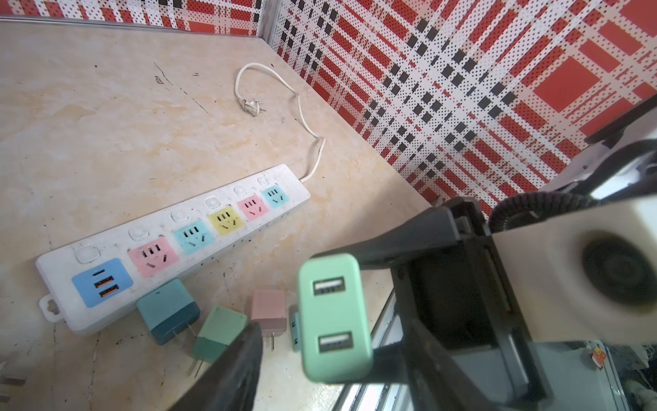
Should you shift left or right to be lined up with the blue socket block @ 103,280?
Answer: For the blue socket block @ 103,280, it's left.
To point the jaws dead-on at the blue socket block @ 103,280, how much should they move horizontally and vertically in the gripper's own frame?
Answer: It's 0.216 metres to the left and 0.072 metres down in the gripper's frame.
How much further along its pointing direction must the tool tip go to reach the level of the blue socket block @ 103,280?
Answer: 0.102 metres ahead.
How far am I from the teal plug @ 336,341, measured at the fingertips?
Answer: approx 0.008 metres
